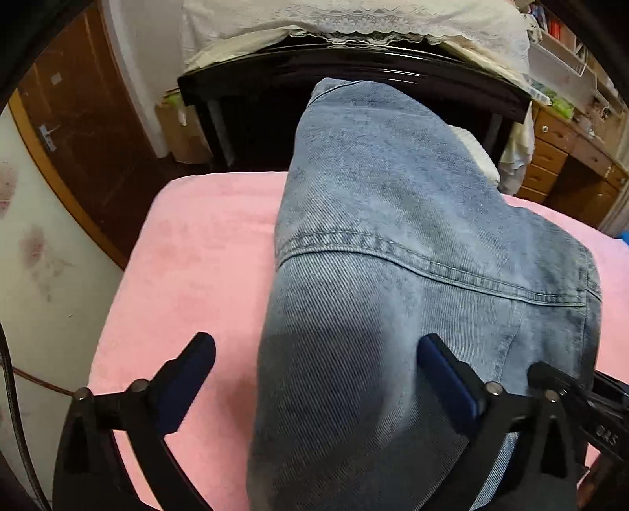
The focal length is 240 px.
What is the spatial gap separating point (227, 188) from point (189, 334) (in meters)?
0.341

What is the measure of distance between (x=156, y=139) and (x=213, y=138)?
1084 millimetres

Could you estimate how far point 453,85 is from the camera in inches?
23.92

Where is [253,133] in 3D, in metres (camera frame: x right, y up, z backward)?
(-0.355, 0.784, -1.247)

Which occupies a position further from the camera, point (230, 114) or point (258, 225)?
point (230, 114)

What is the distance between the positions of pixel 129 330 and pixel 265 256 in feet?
1.033

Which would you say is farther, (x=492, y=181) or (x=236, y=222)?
(x=492, y=181)

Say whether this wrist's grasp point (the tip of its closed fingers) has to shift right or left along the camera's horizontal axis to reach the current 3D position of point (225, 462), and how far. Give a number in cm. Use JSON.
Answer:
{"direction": "left", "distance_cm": 12.7}

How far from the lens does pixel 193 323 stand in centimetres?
36.0

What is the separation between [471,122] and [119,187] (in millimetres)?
2247

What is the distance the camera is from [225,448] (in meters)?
0.258

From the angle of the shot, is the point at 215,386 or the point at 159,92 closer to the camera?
the point at 215,386

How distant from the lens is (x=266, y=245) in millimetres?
429

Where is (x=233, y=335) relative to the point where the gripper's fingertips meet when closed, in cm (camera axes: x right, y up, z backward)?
(-12.3, -7.1, -21.8)

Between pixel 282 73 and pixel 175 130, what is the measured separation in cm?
107.6

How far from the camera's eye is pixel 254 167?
4.531 feet

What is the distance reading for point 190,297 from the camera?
386 mm

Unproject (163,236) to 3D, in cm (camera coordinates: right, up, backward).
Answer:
(-33.8, 6.8, -46.8)

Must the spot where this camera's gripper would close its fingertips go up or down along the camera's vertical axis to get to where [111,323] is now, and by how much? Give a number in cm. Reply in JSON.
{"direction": "down", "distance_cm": 8.6}

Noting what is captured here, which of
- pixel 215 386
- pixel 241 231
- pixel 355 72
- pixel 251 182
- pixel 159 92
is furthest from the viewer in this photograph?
pixel 159 92

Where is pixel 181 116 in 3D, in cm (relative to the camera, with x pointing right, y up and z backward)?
(-66.2, 75.4, -90.7)

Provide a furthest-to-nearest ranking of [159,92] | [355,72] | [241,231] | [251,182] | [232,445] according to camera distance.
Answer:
1. [159,92]
2. [355,72]
3. [251,182]
4. [241,231]
5. [232,445]

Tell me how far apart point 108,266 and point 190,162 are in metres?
1.161

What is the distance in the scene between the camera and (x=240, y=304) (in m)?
0.374

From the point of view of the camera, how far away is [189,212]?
495mm

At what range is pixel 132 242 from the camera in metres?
1.529

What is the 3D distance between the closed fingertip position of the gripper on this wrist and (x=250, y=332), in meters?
0.248
